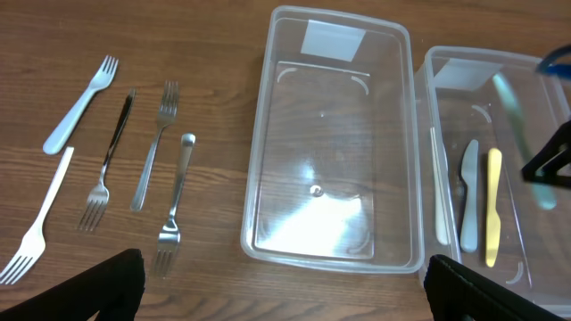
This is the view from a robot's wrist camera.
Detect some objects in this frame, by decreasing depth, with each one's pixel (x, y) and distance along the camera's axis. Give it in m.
- clear plastic bin: [459, 101], 0.476 m
- yellow knife: [494, 156], 0.433 m
- metal fork: [103, 77], 0.416 m
- metal fork: [167, 113], 0.412 m
- clear plastic bin: [334, 174], 0.411 m
- white plastic knife: [440, 222], 0.398 m
- metal fork: [98, 197], 0.363 m
- metal fork: [169, 241], 0.355 m
- metal fork: [32, 246], 0.334 m

